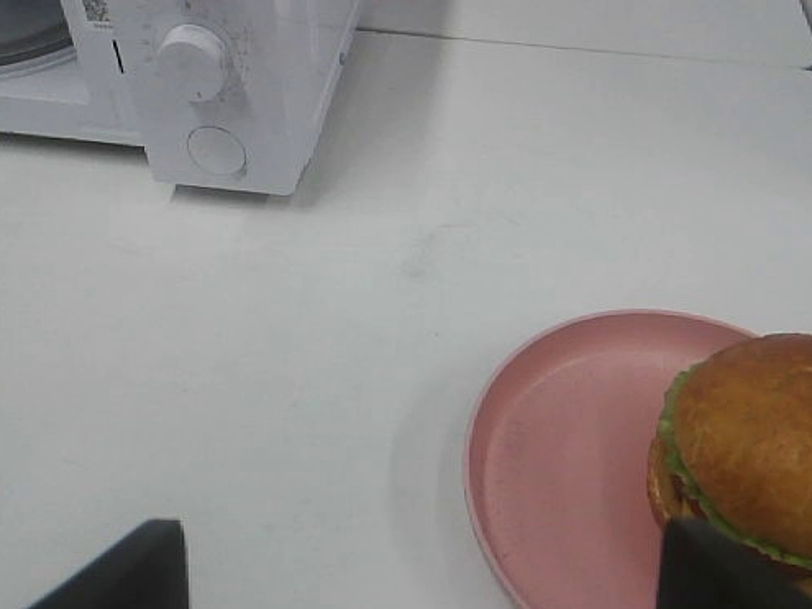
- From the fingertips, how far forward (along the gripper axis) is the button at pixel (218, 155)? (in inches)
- 16.4 in
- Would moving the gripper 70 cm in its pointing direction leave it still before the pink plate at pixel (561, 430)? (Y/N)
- N
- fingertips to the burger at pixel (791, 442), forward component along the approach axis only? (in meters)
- 0.174 m
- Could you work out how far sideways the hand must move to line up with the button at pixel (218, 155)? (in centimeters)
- Left: 11.8 cm
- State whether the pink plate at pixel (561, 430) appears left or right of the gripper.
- Right
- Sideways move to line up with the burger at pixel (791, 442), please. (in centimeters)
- Right: 14.1 cm
